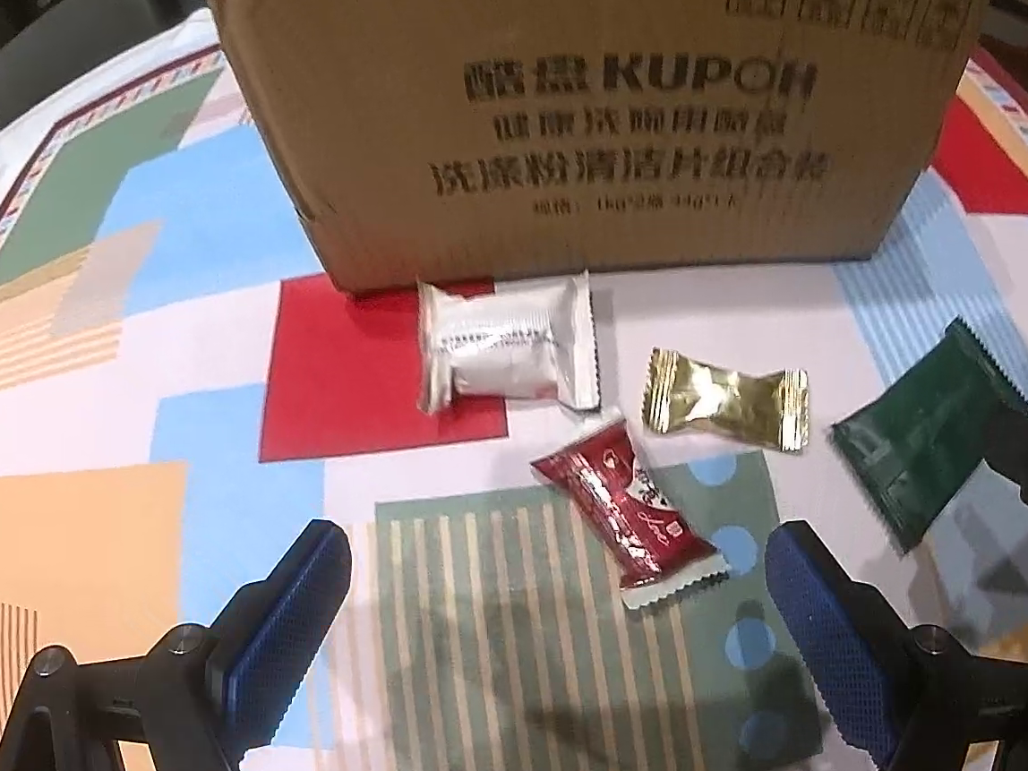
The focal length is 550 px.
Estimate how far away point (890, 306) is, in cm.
20.6
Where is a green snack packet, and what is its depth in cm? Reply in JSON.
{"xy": [914, 442], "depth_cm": 16.7}
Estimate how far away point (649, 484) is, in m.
0.159
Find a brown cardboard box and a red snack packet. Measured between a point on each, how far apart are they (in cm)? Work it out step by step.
Brown cardboard box: pixel (501, 58), depth ≈ 12.9 cm
Red snack packet: pixel (661, 555), depth ≈ 15.0 cm
Offset across the image ≈ 14.3 cm
Depth offset = 15.0 - 12.9 = 2.1 cm
Distance = sqrt(offset across the image^2 + depth offset^2) = sqrt(14.3^2 + 2.1^2) = 14.5 cm
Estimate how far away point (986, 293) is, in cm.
20.8
